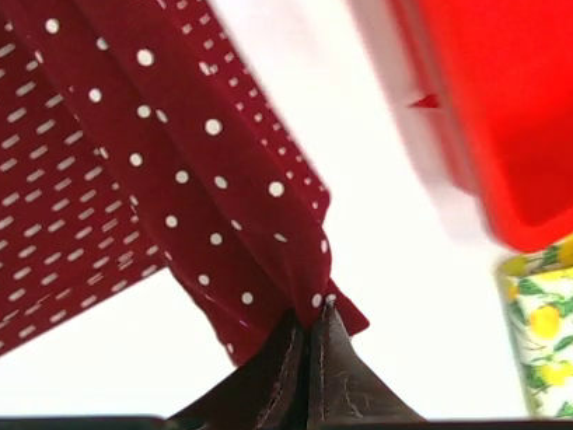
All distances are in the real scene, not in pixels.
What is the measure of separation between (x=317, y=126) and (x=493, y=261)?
0.469 ft

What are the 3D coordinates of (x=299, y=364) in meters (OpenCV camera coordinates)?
(0.002, 0.028, 0.101)

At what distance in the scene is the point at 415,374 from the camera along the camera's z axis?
0.346 m

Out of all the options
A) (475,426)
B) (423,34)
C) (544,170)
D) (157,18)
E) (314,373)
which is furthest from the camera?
(544,170)

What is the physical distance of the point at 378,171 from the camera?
1.005 ft

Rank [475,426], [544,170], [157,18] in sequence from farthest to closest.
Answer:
[544,170] > [157,18] > [475,426]

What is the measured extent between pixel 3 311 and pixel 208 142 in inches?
7.77

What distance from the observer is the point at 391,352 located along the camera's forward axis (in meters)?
0.337

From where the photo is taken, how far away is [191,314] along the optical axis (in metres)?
0.304

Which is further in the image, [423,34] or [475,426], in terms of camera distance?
[423,34]

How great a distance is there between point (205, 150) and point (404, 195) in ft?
0.647

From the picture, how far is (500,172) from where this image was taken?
23.9cm

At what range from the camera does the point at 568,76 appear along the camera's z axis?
311 millimetres

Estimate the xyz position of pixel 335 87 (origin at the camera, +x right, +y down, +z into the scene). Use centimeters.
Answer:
(2.6, -6.6, 29.0)

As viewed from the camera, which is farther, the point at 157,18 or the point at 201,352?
the point at 201,352

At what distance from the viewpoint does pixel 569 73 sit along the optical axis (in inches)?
12.23

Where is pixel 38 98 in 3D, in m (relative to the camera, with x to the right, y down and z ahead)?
(-0.108, -0.050, 0.253)

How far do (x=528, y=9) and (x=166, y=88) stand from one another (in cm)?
24.5

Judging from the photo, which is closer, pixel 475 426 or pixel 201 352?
pixel 475 426

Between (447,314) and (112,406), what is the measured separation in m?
0.204

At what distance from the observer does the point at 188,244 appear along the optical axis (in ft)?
0.485

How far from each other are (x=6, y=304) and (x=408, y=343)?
22.4 cm

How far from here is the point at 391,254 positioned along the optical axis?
321 millimetres
